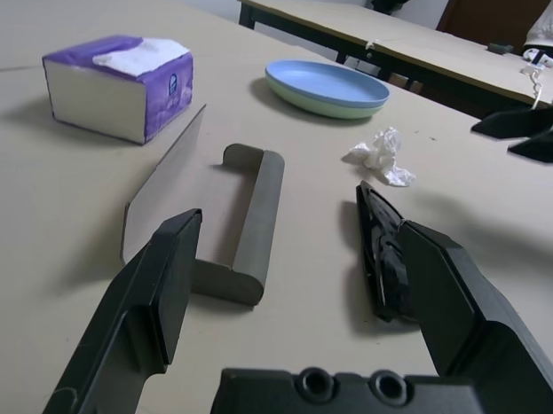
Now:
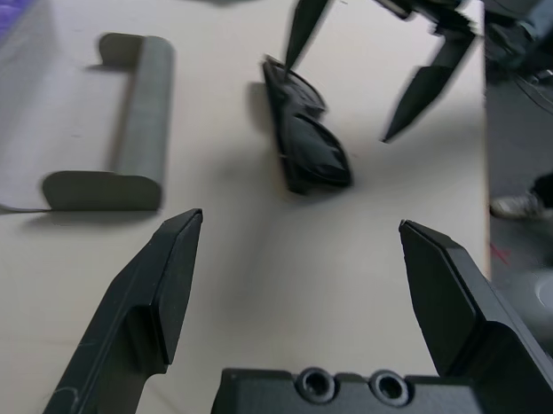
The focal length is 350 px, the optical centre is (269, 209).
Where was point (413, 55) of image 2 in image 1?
[499, 196]
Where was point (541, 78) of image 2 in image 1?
out of view
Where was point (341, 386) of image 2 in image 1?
on the gripper
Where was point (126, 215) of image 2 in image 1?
[226, 305]
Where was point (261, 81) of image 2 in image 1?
[354, 201]
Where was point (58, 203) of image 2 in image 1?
hidden
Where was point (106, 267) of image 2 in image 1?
[205, 351]
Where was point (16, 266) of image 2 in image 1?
hidden
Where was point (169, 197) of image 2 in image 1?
[264, 296]
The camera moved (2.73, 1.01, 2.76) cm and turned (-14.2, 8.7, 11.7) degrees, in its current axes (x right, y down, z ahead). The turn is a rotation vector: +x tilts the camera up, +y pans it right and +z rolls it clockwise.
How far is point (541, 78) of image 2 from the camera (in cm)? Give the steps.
Same point in image 1: out of view, so can't triangulate
Depth ≈ 200.5 cm
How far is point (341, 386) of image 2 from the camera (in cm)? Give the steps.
Same point in image 1: it moves with the camera, so can't triangulate
Depth ≈ 5.9 cm
